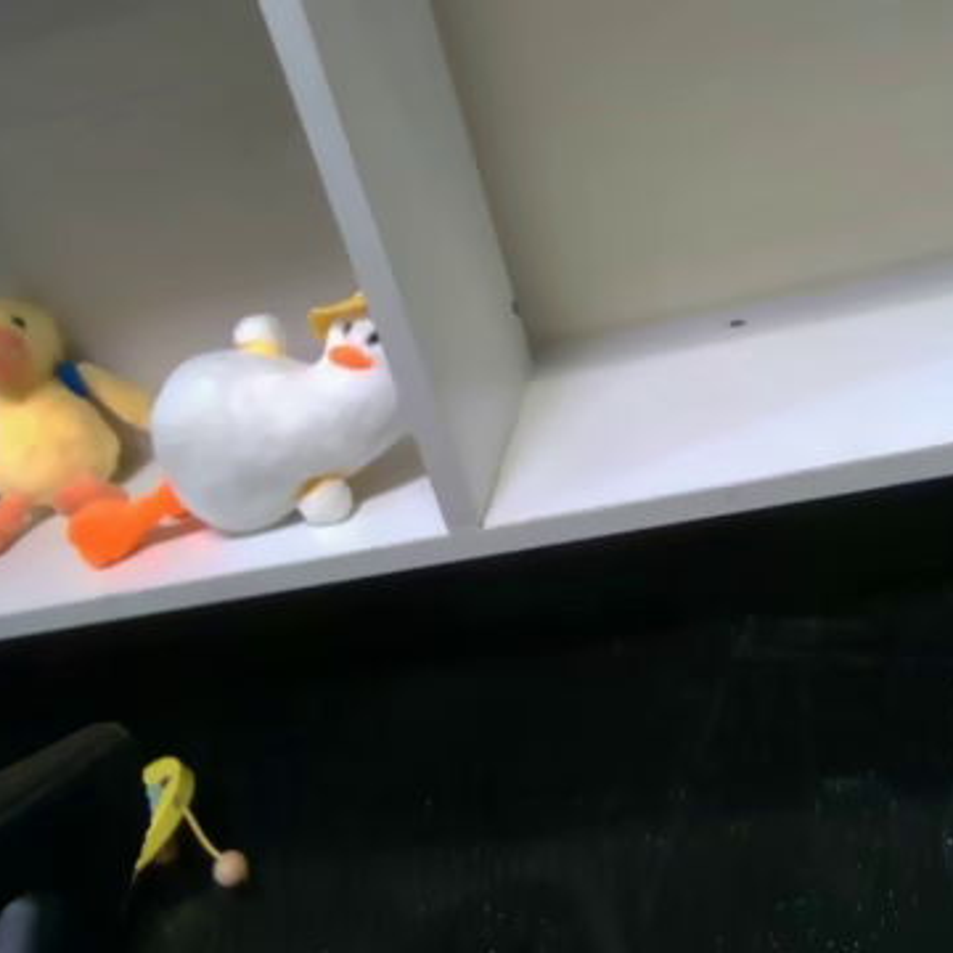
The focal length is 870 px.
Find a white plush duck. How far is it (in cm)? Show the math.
Location: (271, 424)
Edges: (211, 354), (246, 530)
Apparent size = sqrt((246 - 211)^2 + (530 - 354)^2) = 179 px
Actual size ≈ 7.4 cm
Distance from the camera = focal length * actual size / apparent size = 870 * 7.4 / 179 = 36.0 cm
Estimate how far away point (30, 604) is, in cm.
35.7
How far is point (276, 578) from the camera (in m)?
0.34
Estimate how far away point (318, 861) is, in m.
0.32
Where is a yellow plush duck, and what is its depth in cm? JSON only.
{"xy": [46, 438], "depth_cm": 43.2}
